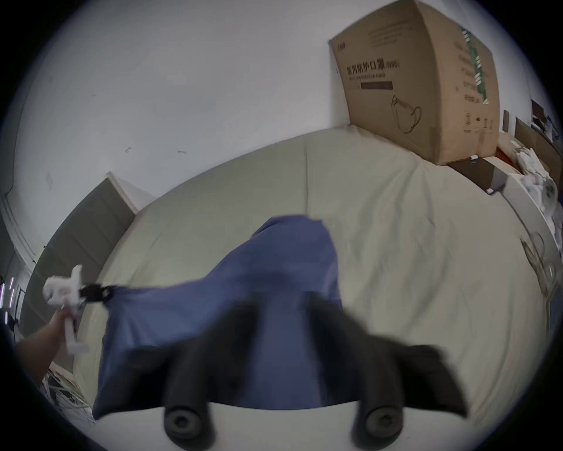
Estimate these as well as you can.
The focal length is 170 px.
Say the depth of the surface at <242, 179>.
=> About 53 cm
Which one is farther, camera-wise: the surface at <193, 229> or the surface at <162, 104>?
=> The surface at <162, 104>
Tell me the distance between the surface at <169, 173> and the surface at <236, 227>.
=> About 82 cm
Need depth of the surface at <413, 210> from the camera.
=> About 23 cm
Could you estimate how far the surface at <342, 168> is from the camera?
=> About 40 cm
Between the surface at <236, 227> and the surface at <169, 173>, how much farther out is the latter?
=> About 48 cm
